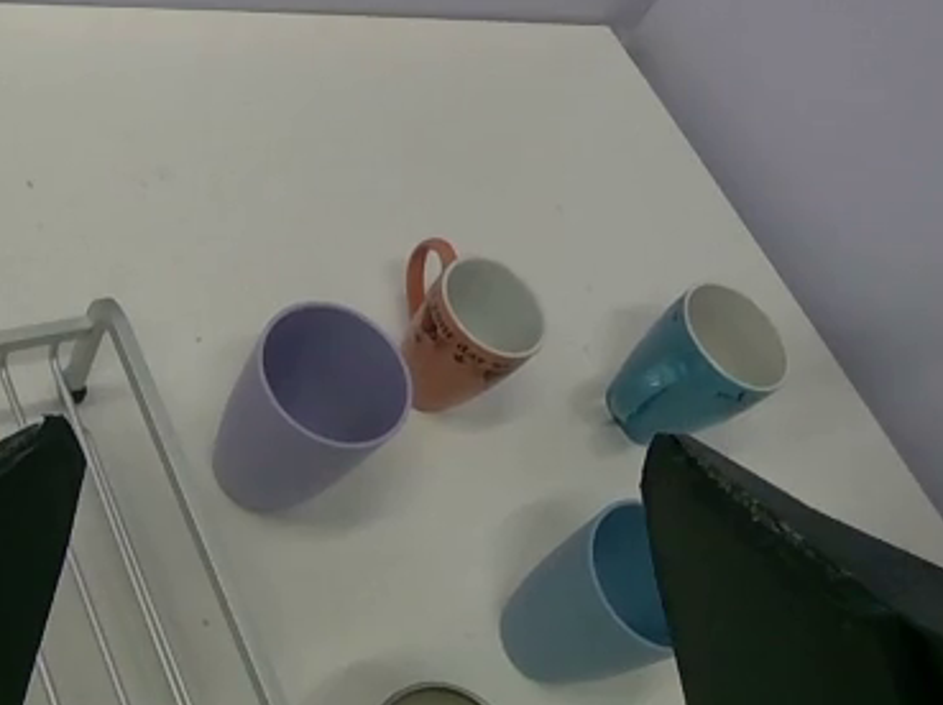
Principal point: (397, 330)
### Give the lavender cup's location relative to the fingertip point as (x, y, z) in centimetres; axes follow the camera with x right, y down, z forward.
(-3.1, 1.1, 37.0)

